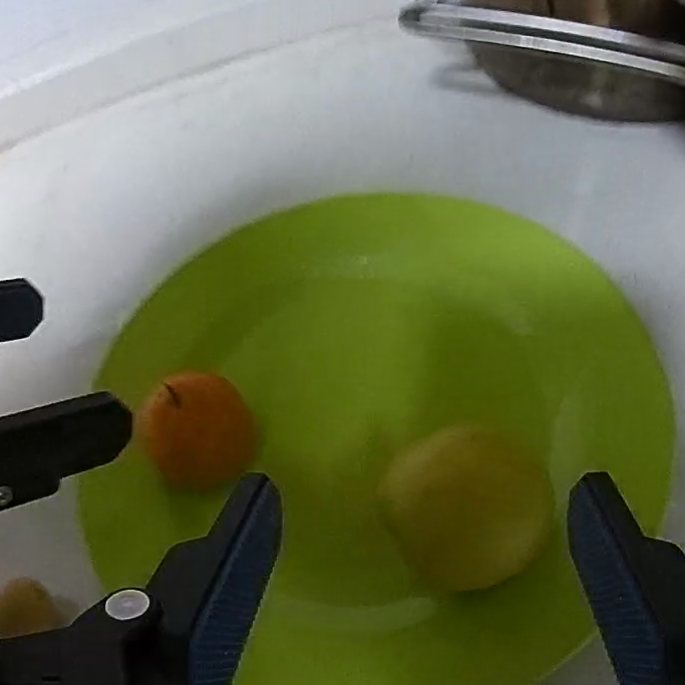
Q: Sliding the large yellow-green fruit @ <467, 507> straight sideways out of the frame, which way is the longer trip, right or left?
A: left
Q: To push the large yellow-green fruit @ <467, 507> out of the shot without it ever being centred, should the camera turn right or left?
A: left
